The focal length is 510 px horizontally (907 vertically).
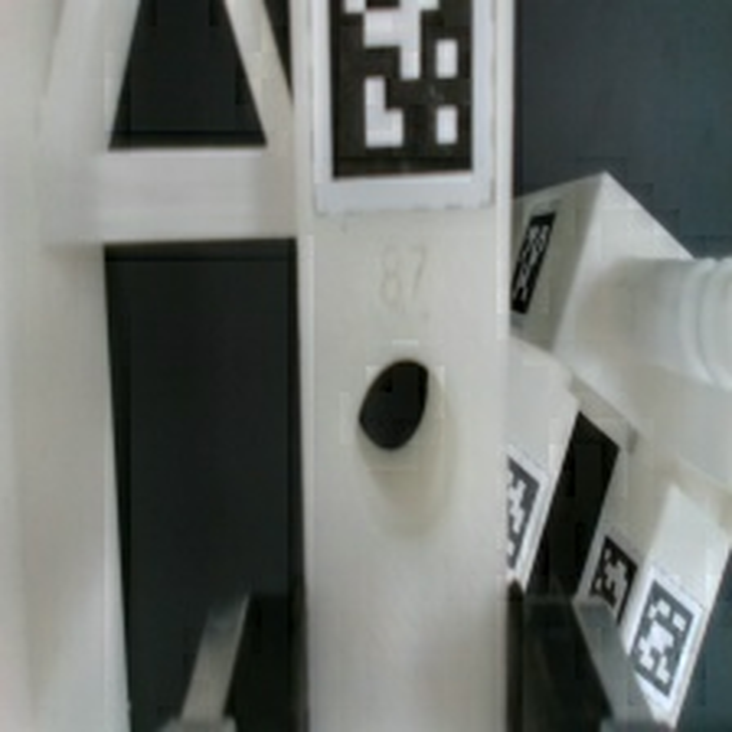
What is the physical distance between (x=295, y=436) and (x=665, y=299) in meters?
0.13

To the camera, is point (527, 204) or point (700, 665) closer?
point (527, 204)

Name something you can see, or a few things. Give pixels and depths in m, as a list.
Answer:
- holed white panel [393, 400]: 0.208 m

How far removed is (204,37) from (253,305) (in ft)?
0.19

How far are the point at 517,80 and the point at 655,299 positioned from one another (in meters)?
0.10

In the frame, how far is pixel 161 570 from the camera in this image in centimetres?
20.4

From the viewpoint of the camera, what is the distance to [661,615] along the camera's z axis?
19.1 cm

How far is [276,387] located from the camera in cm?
20.3

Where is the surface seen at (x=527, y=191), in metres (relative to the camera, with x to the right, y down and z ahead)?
(0.063, -0.038, 0.209)

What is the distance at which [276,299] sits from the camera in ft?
0.66

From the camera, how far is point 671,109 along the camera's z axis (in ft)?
0.69

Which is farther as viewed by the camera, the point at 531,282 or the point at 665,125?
the point at 665,125

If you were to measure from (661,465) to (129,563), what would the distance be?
20.5cm

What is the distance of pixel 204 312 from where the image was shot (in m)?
0.20

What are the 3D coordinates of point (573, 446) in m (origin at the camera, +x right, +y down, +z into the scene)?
(0.085, 0.020, 0.216)

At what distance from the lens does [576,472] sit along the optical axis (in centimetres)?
21.7

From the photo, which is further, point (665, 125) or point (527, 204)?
point (665, 125)

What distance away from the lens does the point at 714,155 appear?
214 millimetres
